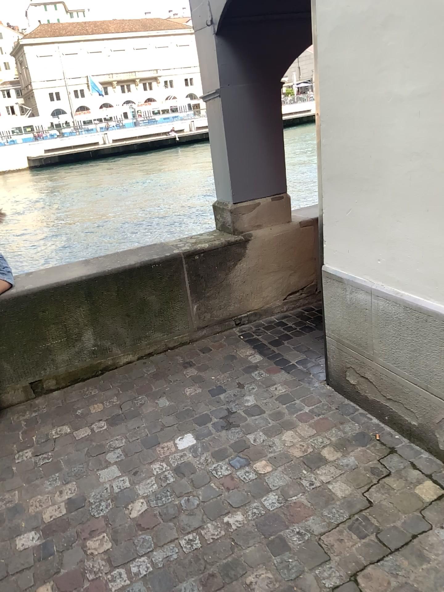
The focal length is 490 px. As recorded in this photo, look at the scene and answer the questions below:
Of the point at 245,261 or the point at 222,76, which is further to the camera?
the point at 245,261

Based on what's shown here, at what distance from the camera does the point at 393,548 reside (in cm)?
174

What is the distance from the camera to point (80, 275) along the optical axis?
10.5 ft

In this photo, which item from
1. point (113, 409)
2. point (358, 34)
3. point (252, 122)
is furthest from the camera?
point (252, 122)

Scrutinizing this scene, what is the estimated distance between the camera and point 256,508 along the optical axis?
201cm

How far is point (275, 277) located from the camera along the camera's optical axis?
378 cm

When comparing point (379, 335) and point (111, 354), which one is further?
point (111, 354)

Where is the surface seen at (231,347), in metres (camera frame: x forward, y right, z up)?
(3.42, 0.07, -0.40)

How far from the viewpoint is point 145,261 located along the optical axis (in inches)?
132

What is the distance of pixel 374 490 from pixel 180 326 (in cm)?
187

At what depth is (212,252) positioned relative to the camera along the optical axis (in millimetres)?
3506

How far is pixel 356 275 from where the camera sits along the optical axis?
91.2 inches

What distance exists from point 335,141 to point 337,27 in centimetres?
46

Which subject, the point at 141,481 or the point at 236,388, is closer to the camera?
the point at 141,481

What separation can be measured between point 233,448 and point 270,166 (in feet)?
6.84

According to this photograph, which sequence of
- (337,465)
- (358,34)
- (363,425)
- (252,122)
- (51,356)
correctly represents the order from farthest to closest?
(252,122) → (51,356) → (363,425) → (337,465) → (358,34)

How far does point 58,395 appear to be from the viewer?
123 inches

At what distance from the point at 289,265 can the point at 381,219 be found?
1.74m

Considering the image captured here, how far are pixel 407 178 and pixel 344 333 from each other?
34.8 inches

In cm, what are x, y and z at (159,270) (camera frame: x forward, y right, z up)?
(336, -42, 13)

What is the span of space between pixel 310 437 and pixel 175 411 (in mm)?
792

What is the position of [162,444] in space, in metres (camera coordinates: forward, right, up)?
(2.51, -0.30, -0.79)

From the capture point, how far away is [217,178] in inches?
138
